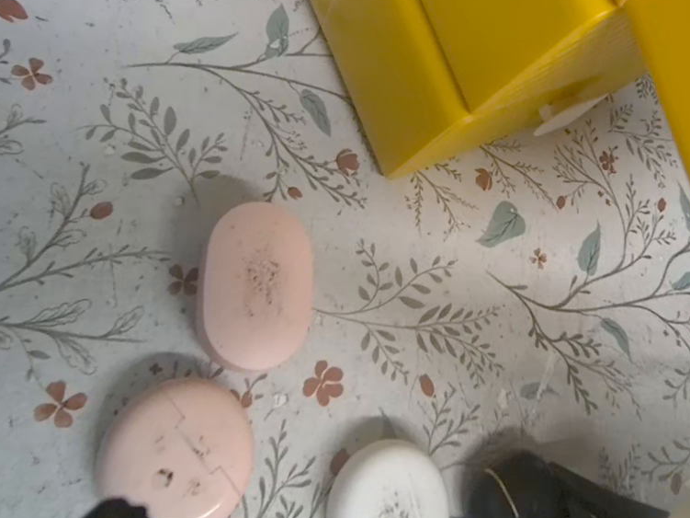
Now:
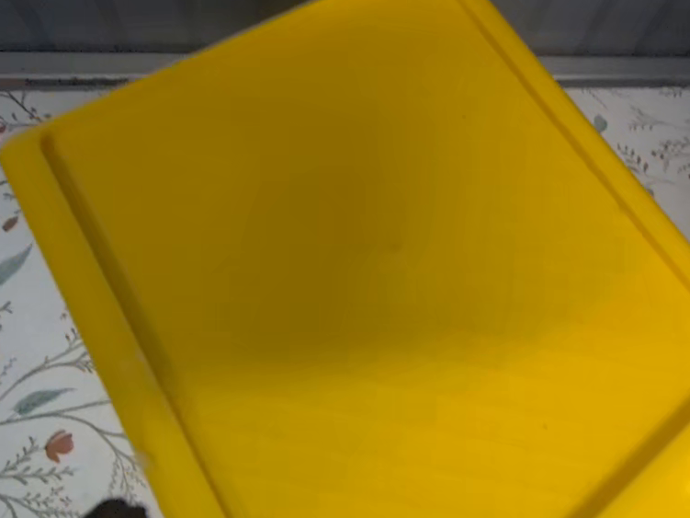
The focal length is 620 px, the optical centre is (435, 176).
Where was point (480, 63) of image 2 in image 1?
out of view
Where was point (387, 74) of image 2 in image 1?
out of view
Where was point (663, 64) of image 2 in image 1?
out of view
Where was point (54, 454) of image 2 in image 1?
out of view
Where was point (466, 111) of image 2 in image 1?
out of view
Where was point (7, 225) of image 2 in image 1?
out of view
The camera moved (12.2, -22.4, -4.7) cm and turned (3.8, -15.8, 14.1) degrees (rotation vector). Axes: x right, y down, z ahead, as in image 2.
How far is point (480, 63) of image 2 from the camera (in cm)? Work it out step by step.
Same point in image 1: out of view, so can't triangulate
Estimated depth ≈ 24.8 cm
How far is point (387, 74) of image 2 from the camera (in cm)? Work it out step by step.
Same point in image 1: out of view, so can't triangulate
Estimated depth ≈ 23.8 cm
